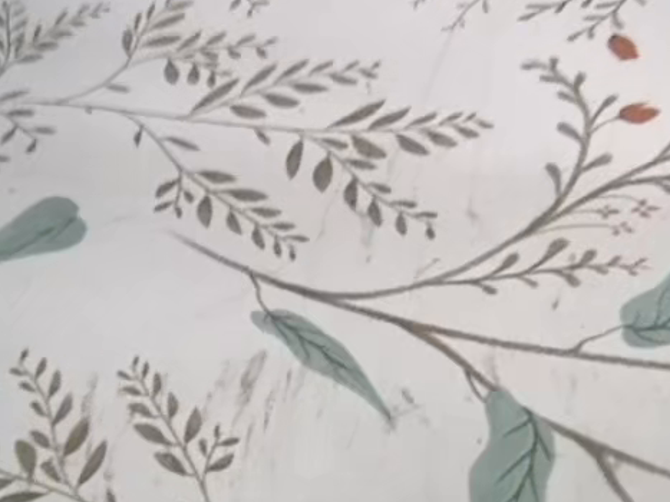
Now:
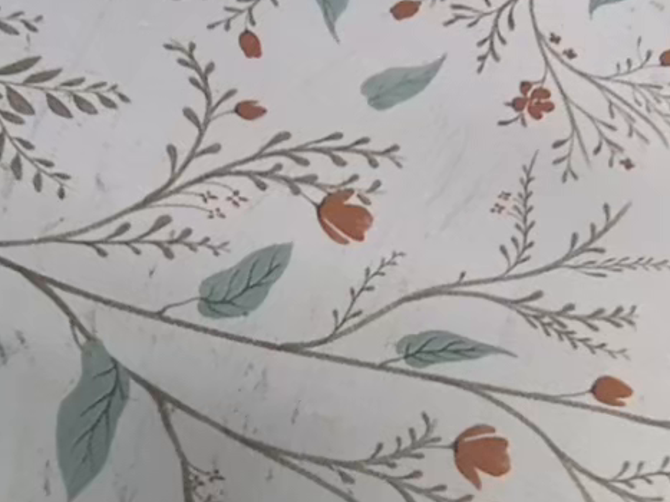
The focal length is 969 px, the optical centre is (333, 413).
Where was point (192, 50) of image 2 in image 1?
[556, 65]
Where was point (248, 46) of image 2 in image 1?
[621, 50]
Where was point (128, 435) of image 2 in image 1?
[564, 501]
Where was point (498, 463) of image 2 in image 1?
out of view
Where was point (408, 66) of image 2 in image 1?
out of view
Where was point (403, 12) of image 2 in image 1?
out of view
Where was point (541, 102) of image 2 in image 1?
out of view
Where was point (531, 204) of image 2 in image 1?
out of view
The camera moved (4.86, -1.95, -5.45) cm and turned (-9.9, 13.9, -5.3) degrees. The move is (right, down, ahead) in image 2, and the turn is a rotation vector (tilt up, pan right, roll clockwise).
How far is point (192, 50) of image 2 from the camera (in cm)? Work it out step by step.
Match in image 1: (556, 65)
Lens distortion: small, but non-square pixels can throw off triangulation
Depth by eye ≈ 28.7 cm
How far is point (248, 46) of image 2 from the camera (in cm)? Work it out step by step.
Match in image 1: (621, 50)
Lens distortion: small, but non-square pixels can throw off triangulation
Depth by eye ≈ 29.1 cm
